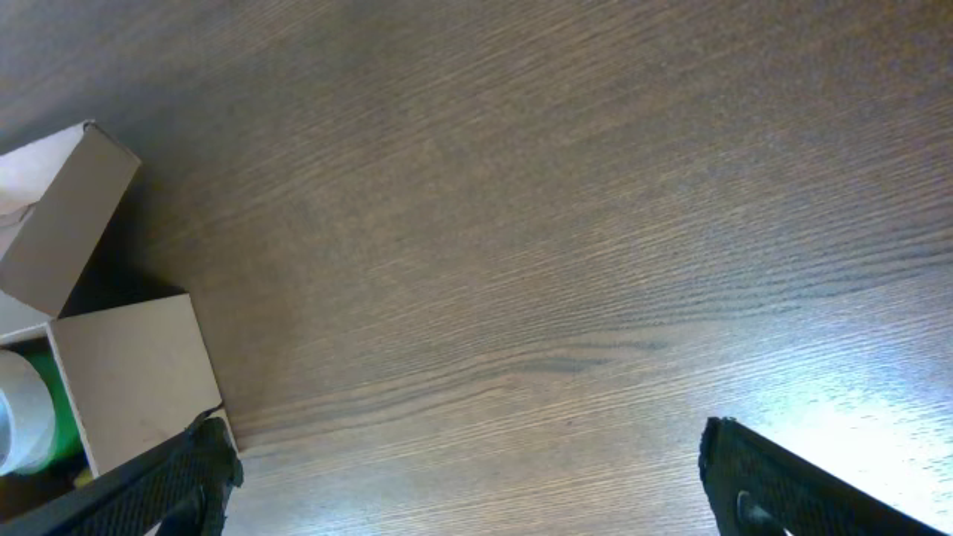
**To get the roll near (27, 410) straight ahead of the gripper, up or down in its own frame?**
The gripper should go down.

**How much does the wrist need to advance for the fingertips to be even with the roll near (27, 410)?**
Roughly 18.8 centimetres.

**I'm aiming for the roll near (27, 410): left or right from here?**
Pretty sure it's left.

